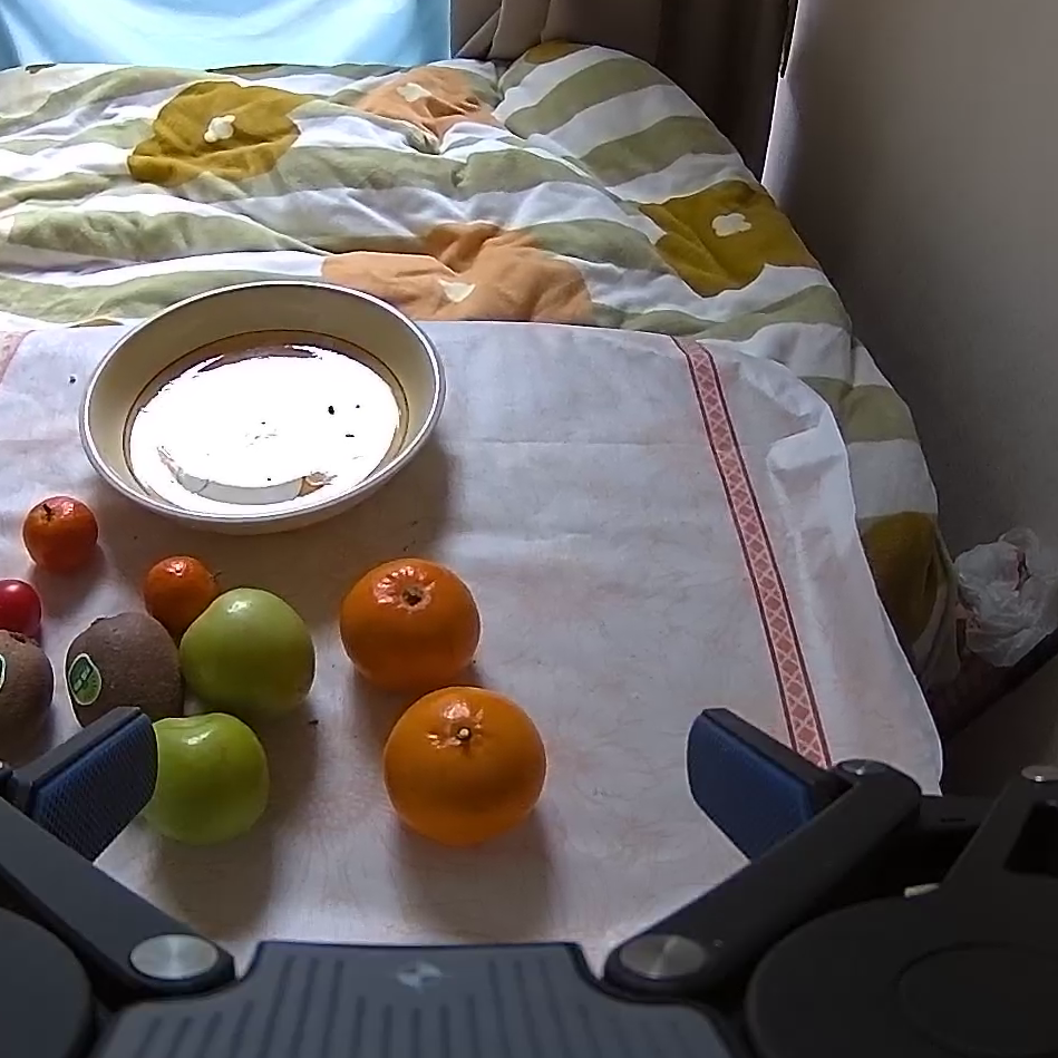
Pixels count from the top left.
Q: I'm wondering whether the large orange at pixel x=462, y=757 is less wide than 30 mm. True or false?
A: false
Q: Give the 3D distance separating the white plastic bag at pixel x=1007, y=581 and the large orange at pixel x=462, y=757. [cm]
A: 75.4 cm
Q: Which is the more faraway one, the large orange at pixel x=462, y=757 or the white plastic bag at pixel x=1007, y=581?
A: the white plastic bag
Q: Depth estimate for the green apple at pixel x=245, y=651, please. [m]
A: 0.329 m
